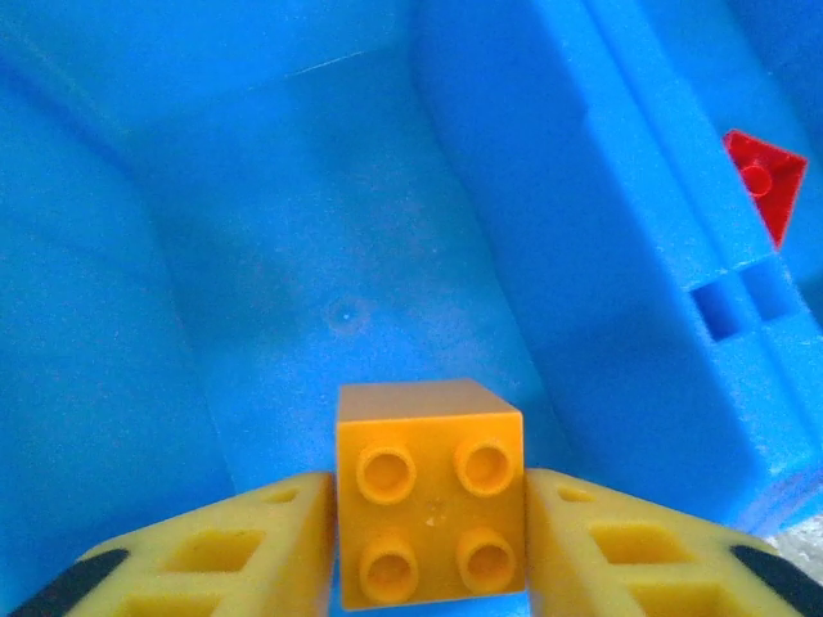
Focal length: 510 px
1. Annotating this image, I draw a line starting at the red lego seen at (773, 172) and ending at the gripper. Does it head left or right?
left
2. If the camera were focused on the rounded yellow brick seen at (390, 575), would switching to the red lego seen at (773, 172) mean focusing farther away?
yes
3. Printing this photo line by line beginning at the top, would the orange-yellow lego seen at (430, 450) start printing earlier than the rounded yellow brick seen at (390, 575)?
yes
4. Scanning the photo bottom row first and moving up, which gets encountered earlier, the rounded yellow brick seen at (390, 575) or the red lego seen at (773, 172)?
the rounded yellow brick
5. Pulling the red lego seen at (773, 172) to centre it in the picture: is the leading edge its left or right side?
left
